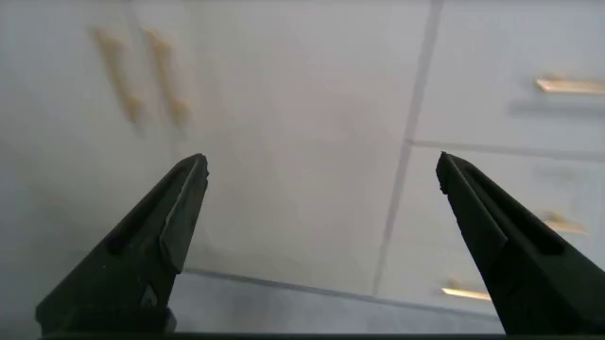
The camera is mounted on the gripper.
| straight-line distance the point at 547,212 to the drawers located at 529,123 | 8.3 inches |
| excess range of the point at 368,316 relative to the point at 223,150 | 5.9 inches |
